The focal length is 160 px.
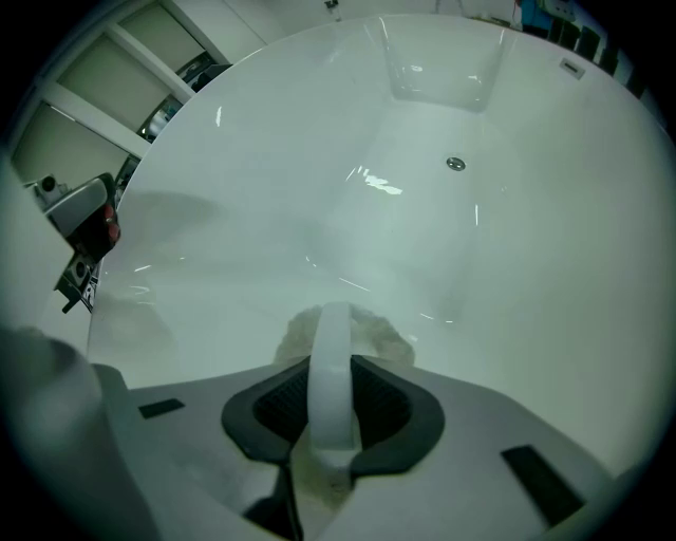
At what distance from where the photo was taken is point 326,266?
1.472 ft

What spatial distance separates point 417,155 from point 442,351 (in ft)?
1.989

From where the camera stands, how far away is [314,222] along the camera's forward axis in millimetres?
480

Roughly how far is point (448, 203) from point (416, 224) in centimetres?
12.3

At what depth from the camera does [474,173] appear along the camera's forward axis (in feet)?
1.203

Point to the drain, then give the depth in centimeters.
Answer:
(455, 164), 39.2 centimeters

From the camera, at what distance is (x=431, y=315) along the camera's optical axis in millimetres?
345

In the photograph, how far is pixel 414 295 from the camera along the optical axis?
1.210ft

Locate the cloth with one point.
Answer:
[372,335]

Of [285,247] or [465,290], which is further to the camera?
[285,247]

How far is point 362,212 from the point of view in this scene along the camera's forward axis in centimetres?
45.5

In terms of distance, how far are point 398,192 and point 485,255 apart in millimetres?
299

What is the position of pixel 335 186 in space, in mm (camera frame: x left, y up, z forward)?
(11, 306, 494)

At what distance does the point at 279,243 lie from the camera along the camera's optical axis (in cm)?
45.2

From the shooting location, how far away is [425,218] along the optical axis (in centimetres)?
39.7

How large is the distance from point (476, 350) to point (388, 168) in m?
0.586

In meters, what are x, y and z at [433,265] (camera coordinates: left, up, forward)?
(-0.239, 0.030, 0.367)

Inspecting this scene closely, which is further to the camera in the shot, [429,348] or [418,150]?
[418,150]
